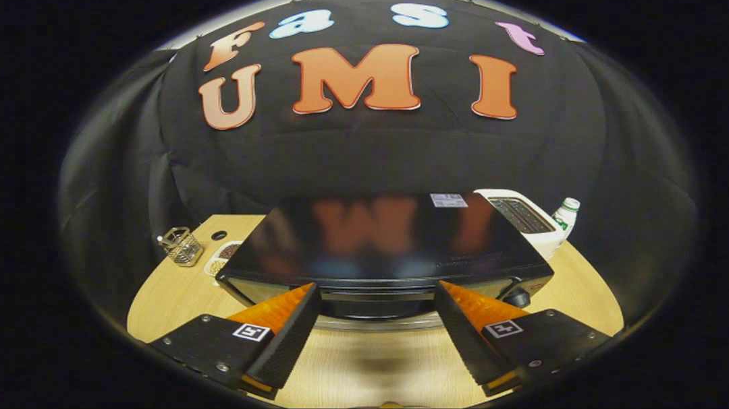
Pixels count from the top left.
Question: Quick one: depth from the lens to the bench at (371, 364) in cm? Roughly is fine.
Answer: 24 cm.

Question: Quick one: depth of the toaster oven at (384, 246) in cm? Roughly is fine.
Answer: 24 cm.

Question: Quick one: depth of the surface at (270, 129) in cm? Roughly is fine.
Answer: 71 cm.

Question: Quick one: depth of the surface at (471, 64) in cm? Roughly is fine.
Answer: 53 cm.

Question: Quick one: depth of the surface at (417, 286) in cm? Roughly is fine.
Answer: 18 cm.

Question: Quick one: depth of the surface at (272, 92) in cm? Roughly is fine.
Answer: 63 cm.

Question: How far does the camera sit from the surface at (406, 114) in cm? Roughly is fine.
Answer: 65 cm.

